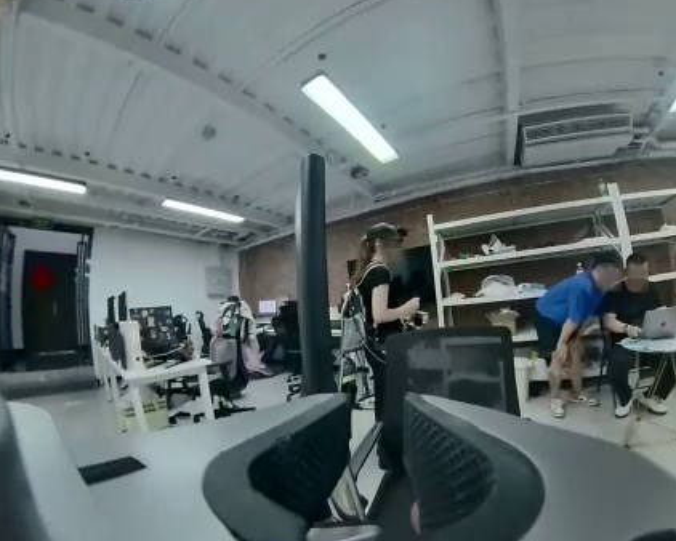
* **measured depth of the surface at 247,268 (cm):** 574
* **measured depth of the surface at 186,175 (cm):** 311
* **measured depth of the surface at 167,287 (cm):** 463
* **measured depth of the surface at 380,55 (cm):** 156
